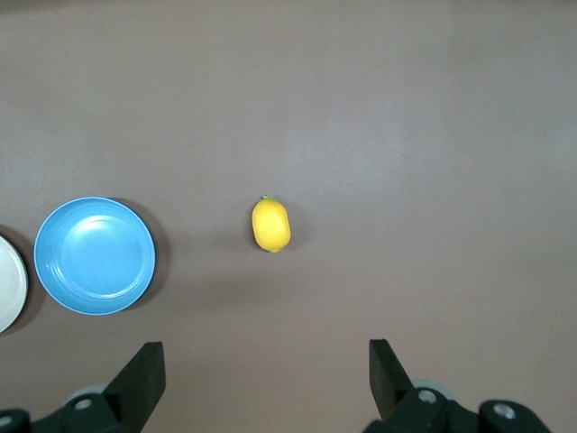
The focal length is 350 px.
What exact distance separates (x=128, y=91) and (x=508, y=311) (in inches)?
30.07

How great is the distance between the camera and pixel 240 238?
60.1 centimetres

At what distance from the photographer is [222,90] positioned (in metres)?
0.585

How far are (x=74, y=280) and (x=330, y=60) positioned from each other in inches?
22.53

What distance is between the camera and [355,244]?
60.5cm

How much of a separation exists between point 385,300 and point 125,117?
21.44 inches

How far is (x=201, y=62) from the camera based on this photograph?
581 millimetres

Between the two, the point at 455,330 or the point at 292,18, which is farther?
the point at 455,330

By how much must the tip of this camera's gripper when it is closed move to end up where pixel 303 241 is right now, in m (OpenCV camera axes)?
(0.033, -0.019, 0.439)

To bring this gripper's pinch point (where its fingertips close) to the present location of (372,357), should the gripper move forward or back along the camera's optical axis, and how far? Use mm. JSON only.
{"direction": "back", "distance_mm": 21}

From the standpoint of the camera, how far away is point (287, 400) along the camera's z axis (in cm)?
61.9

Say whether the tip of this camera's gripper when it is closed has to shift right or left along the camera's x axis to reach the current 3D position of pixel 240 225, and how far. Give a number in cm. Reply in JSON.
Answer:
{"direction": "left", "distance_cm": 7.5}

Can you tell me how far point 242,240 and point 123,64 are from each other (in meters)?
0.356

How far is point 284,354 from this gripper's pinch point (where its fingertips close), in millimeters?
486

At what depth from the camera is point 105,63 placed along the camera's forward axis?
1.896ft

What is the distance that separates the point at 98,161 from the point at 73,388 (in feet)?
1.321

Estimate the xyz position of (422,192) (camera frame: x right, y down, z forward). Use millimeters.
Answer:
(228, -44, 602)

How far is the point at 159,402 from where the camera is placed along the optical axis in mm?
616

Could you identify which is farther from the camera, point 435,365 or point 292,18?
point 435,365

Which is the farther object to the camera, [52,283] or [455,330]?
[455,330]

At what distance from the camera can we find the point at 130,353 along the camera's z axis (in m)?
0.609

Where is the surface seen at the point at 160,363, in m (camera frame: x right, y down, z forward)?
(-0.054, 0.061, 0.144)

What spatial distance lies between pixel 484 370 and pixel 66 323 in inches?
29.40

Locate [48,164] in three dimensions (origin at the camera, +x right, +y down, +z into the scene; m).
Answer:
(-0.411, -0.090, 0.586)

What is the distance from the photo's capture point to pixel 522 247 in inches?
24.04
